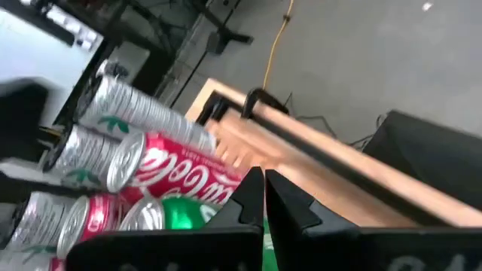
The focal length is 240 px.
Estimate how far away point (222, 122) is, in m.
0.636
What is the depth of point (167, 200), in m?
0.145
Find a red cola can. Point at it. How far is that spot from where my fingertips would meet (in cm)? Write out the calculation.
Where the fingertips would meet: pixel (269, 176), depth ≈ 10.9 cm
Red cola can: pixel (158, 168), depth ≈ 19.1 cm
Ahead = object depth - fingertip depth = 19.1 - 10.9 = 8.2 cm
Right of the fingertips ≈ -7.9 cm
Down from the fingertips ≈ 0.7 cm
Distance = √(ahead² + right² + down²) = √(8.2² + (-7.9)² + 0.7²) = 11.4 cm
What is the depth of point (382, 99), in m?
1.227
